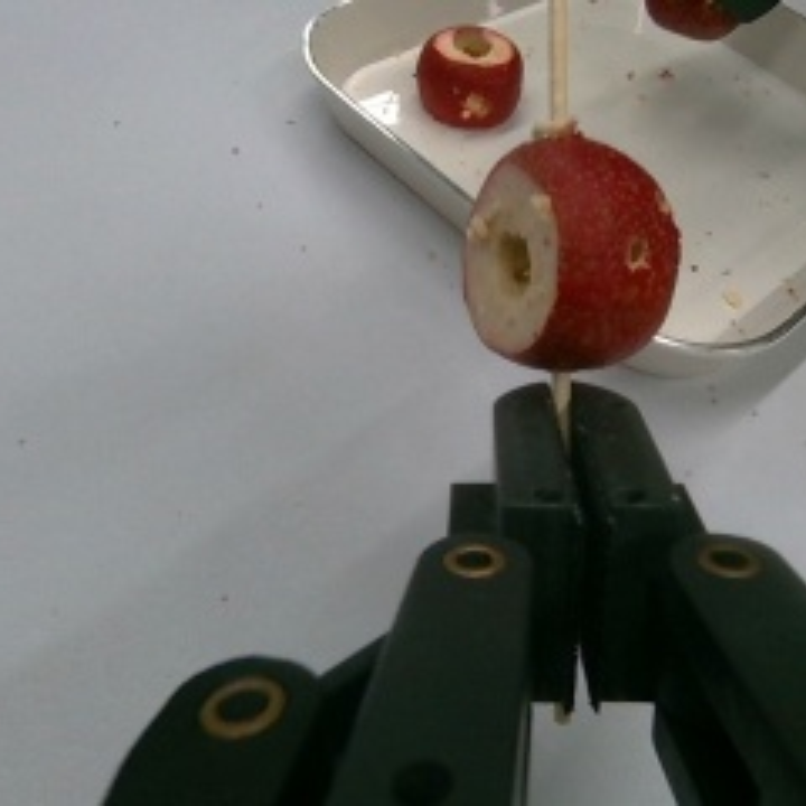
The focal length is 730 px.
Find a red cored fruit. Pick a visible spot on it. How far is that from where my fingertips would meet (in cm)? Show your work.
Where the fingertips would meet: pixel (546, 451), depth ≈ 11.4 cm
Red cored fruit: pixel (569, 240), depth ≈ 7.8 cm
Ahead = object depth - fingertip depth = 7.8 - 11.4 = -3.6 cm
Right of the fingertips ≈ -0.1 cm
Down from the fingertips ≈ -2.5 cm
Distance = √(ahead² + right² + down²) = √((-3.6)² + (-0.1)² + (-2.5)²) = 4.4 cm
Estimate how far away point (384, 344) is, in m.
0.161
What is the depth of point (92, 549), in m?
0.128
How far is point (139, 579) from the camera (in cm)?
12.6
